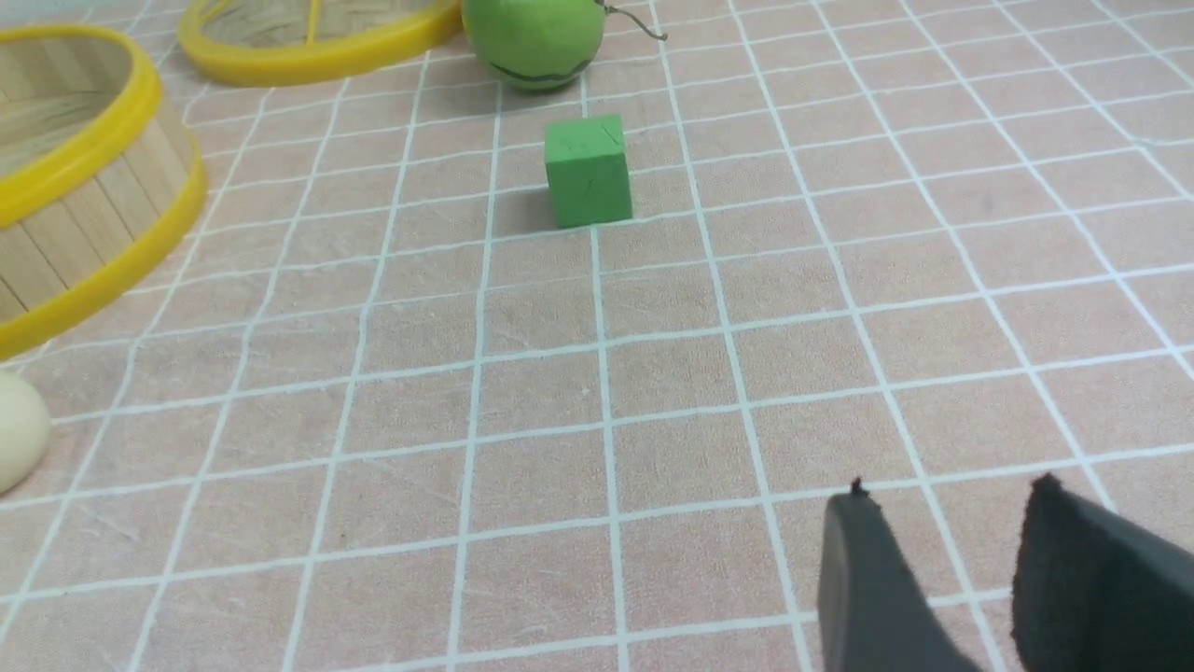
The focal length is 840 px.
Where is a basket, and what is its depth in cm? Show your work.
Pixel: (258, 43)
Edge pixels: (179, 43), (441, 43)
Size in pixels = 441 - 179 = 262 px
Actual size ≈ 16.9 cm
Distance = focal length * actual size / size in pixels = 840 * 16.9 / 262 = 54.2 cm
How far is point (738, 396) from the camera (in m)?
0.30
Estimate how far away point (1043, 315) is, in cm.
30.2
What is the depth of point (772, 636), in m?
0.23
